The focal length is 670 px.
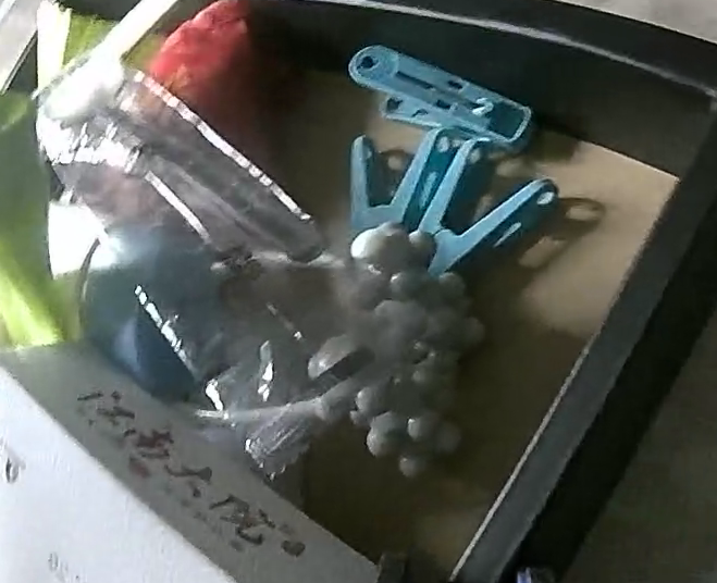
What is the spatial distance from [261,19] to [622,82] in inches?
4.84

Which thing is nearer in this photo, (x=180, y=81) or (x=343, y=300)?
(x=343, y=300)

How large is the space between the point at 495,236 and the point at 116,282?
10.0 centimetres

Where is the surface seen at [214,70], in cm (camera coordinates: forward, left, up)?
(20.2, 4.7, 7.1)

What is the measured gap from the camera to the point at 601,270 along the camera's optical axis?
0.161 meters

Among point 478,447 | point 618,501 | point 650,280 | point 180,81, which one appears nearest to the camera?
point 650,280

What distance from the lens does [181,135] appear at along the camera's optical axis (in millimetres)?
178

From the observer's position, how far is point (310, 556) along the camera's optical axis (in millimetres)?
125

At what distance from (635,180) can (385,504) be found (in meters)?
0.109

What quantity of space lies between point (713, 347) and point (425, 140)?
0.310ft

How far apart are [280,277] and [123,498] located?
6.9 cm

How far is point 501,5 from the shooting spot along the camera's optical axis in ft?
0.509

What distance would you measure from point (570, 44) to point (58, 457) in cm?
14.4

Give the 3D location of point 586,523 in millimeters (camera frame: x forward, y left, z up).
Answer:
(139, -51, -52)

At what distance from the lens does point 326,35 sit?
0.202 metres

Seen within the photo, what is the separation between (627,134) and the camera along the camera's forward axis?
0.157m

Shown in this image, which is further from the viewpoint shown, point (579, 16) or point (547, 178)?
point (547, 178)

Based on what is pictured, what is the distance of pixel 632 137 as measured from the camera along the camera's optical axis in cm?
15.7

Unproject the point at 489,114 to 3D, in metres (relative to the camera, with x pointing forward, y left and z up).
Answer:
(0.179, -0.035, 0.050)

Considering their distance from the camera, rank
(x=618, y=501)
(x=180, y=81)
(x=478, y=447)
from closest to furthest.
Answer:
(x=618, y=501)
(x=478, y=447)
(x=180, y=81)

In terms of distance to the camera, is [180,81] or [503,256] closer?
[503,256]

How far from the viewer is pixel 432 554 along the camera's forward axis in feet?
0.529

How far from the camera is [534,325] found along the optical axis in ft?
0.544
